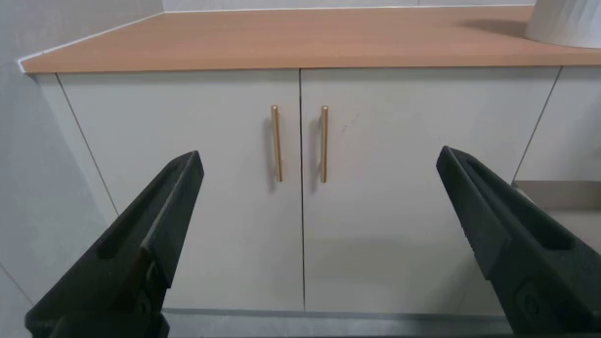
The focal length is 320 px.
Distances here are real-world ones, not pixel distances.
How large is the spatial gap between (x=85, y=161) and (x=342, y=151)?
0.494m

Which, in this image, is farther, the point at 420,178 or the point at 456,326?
the point at 456,326

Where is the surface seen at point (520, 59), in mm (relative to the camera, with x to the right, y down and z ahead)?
(327, -163, 473)

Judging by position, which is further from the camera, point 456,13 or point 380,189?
point 456,13

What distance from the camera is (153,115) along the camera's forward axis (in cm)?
54.8

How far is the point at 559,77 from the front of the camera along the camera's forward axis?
492 mm

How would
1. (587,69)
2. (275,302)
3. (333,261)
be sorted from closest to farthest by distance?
1. (587,69)
2. (333,261)
3. (275,302)

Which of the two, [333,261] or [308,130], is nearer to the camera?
[308,130]

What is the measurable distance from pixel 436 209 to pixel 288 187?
11.94 inches

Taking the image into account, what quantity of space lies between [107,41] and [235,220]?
0.433 meters

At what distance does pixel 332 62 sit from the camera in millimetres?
482

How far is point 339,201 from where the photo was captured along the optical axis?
641mm

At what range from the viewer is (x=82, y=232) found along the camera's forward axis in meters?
0.629

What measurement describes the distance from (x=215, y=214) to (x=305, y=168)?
8.80 inches

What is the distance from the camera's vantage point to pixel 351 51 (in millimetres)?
500

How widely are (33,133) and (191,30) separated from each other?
0.363m

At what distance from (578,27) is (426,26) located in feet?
0.884

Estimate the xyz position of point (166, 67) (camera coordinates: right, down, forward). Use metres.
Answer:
(-0.208, -0.157, 0.495)

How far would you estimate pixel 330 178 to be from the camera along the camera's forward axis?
2.004ft

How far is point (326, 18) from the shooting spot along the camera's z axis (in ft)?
2.657

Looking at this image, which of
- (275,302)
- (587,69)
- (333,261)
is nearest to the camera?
(587,69)

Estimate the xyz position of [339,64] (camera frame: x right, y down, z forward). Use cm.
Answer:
(5.9, -15.7, 48.3)

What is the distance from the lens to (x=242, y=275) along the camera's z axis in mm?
783
